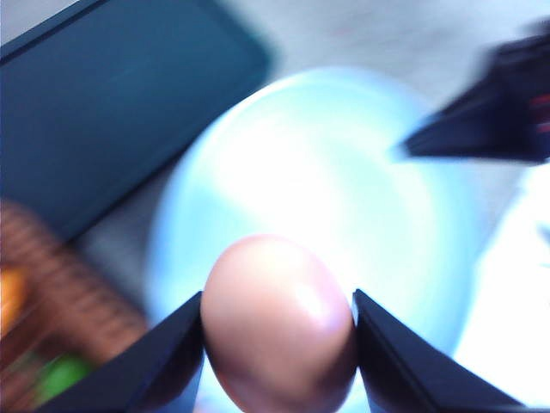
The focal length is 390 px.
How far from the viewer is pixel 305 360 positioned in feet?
0.309

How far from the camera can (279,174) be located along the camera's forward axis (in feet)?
0.999

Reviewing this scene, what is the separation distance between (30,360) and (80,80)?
8.86 inches

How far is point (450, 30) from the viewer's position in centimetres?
44.8

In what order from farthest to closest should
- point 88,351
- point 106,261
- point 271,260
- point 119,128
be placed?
point 119,128 → point 106,261 → point 88,351 → point 271,260

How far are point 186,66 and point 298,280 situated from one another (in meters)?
0.314

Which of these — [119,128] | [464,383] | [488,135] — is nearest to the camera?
[464,383]

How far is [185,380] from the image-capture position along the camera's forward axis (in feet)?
0.322

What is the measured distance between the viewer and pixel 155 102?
34.6 centimetres

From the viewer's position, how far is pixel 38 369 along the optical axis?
264 millimetres

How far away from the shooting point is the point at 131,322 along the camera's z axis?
242 millimetres

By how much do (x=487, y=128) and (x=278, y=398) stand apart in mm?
205

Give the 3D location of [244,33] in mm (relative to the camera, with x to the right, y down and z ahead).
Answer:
(-41, -170, 386)

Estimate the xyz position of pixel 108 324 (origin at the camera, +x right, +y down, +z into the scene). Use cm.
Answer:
(-10.7, 7.2, 23.7)

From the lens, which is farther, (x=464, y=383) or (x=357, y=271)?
(x=357, y=271)

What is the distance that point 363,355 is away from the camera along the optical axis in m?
0.108

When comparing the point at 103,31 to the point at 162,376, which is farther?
the point at 103,31

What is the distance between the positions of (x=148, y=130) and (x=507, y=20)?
0.438 meters

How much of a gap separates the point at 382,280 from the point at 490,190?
0.181 metres

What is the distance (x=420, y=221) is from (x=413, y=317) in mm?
71

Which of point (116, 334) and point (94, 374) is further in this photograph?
point (116, 334)

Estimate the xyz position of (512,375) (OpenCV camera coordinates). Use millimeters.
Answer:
(197, 148, 341)

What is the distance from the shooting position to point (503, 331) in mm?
350
